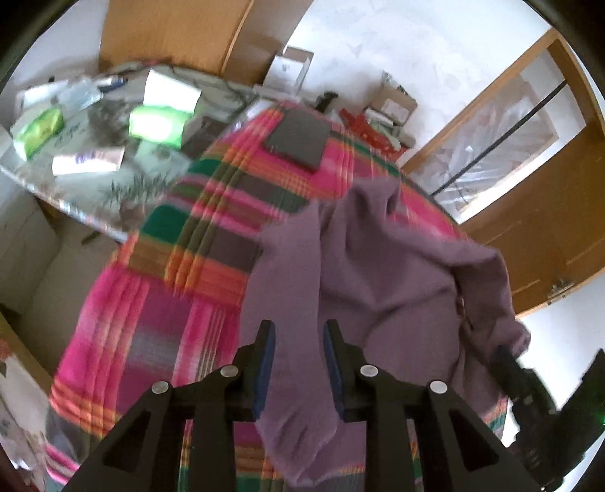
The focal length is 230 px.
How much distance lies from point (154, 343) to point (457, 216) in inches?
84.69

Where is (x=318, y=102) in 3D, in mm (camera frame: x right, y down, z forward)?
(98, -870, 1015)

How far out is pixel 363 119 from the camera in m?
0.90

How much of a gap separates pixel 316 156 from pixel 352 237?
156mm

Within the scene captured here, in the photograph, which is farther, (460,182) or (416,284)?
(460,182)

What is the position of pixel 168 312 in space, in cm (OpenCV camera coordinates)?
(-9.4, 3.3, 14.7)

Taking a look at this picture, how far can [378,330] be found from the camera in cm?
20.6

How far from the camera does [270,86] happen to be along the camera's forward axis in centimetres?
90.8

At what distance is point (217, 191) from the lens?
0.20 meters

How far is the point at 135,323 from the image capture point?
0.430 feet

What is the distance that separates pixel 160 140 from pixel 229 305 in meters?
0.38

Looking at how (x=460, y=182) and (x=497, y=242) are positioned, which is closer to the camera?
(x=497, y=242)

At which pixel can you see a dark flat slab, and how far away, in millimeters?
[298,139], 287 millimeters

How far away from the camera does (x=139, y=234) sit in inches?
6.07

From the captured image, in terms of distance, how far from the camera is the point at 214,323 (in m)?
0.16

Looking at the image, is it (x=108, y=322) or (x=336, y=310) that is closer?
(x=108, y=322)

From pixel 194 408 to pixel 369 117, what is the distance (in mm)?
1170

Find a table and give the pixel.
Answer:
[106, 181]

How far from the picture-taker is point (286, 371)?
0.466 feet
